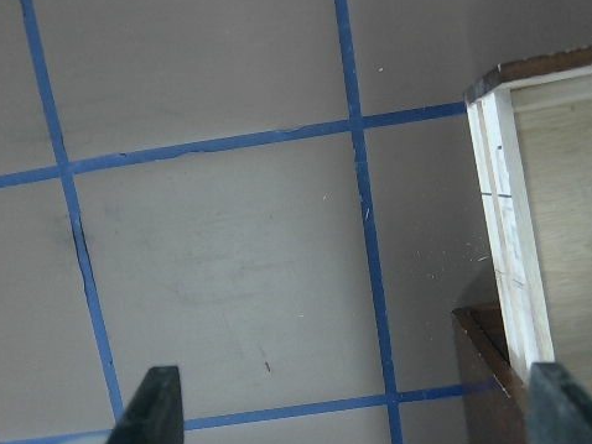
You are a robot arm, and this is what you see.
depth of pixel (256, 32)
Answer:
Pixel (256, 32) sits about 44.5 centimetres away.
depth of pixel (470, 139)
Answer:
Pixel (470, 139) sits about 45.0 centimetres away.
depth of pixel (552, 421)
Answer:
Pixel (552, 421) sits about 12.4 centimetres away.
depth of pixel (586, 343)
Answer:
Pixel (586, 343) sits about 34.6 centimetres away.
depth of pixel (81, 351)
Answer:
Pixel (81, 351) sits about 49.6 centimetres away.
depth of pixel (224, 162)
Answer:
Pixel (224, 162) sits about 46.3 centimetres away.
